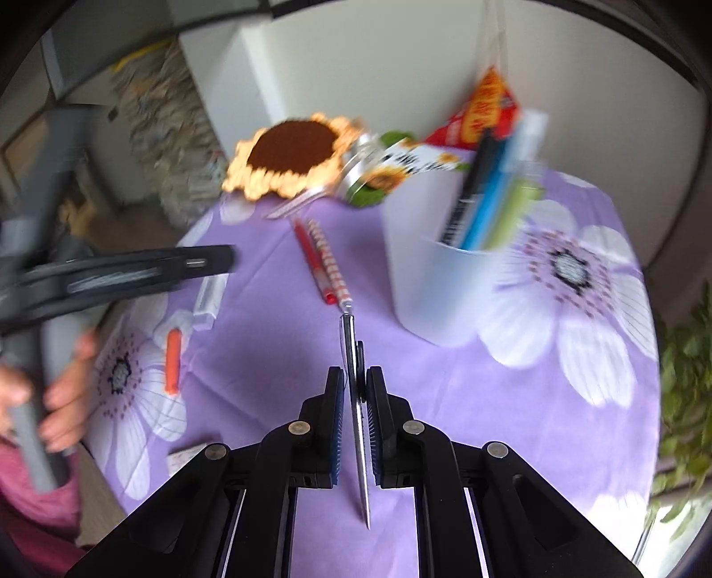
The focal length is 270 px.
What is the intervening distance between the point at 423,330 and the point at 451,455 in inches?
4.73

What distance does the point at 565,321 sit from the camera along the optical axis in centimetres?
17.1

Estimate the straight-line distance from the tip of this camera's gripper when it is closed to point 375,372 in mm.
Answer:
20

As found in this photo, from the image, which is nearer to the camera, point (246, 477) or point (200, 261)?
point (246, 477)

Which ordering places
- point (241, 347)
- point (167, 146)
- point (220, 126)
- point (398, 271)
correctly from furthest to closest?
point (167, 146), point (220, 126), point (241, 347), point (398, 271)

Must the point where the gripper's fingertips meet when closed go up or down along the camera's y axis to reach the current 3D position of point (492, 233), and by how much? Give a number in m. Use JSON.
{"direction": "up", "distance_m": 0.070}

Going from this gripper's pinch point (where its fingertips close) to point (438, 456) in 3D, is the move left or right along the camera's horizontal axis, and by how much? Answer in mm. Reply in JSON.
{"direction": "right", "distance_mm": 22}

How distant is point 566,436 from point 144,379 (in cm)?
35.8

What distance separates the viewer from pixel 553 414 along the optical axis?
0.447ft

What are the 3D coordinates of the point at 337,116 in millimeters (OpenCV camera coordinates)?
(-38, -459, 560)

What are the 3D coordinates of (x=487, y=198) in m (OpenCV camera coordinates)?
(0.074, -0.058, 0.131)

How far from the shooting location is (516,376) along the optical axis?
0.521ft

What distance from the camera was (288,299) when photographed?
232 mm

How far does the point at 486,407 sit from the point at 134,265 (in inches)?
8.03

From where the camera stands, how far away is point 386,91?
0.464 meters

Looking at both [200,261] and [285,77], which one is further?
[285,77]

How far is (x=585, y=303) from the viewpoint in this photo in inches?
6.87

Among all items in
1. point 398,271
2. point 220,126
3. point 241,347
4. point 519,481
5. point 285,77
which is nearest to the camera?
point 519,481

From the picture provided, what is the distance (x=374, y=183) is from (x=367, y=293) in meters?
0.129

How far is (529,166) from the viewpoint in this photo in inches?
3.97

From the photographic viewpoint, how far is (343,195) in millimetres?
275

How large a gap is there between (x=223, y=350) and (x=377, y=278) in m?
0.145

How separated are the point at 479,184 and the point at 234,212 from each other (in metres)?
0.327

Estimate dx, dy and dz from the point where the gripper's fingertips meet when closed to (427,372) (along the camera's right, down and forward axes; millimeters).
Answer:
(48, 9, 46)

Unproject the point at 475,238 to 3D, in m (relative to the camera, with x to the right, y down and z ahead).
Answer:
(0.071, -0.038, 0.146)

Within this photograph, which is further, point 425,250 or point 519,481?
point 425,250

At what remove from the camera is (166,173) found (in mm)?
1037
